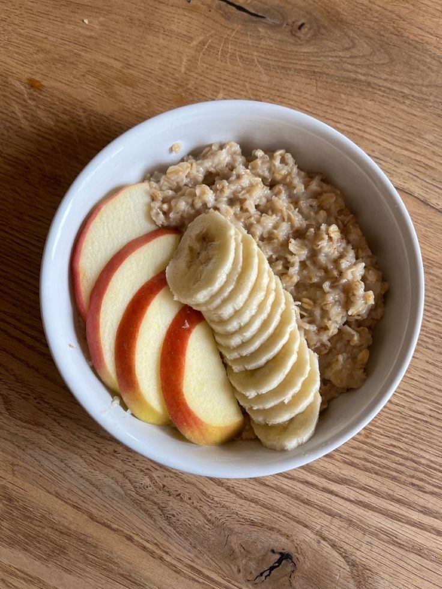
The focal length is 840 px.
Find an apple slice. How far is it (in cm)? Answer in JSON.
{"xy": [122, 293], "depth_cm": 36.2}
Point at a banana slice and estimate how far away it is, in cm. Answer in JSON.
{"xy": [202, 259], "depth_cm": 35.9}
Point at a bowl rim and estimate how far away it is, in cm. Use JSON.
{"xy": [265, 465], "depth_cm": 35.2}
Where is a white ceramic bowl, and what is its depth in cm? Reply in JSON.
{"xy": [310, 157], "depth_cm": 38.2}
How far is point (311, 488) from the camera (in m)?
0.397
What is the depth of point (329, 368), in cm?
37.2
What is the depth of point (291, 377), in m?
0.355
